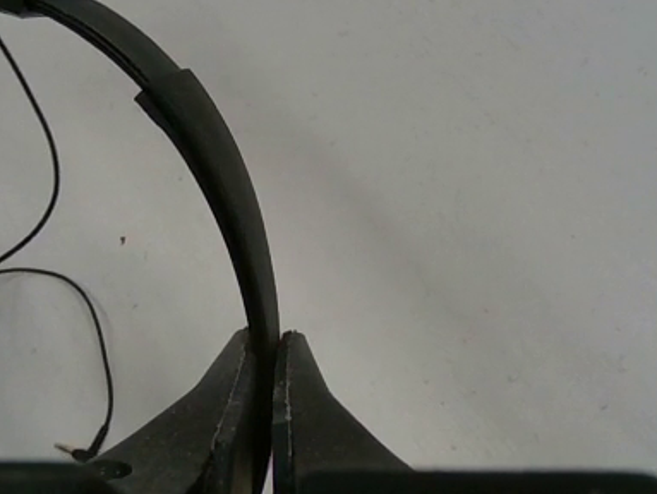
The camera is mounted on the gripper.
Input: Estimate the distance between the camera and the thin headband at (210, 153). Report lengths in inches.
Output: 4.8 inches
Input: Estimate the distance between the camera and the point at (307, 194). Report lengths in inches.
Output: 16.5 inches
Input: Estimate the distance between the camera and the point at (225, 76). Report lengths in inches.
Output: 18.3 inches
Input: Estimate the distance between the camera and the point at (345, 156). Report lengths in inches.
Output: 16.8 inches
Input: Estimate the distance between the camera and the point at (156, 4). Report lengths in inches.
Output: 19.6 inches
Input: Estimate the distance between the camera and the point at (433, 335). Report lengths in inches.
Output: 14.7 inches
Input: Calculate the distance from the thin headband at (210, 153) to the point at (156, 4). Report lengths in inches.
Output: 16.7 inches
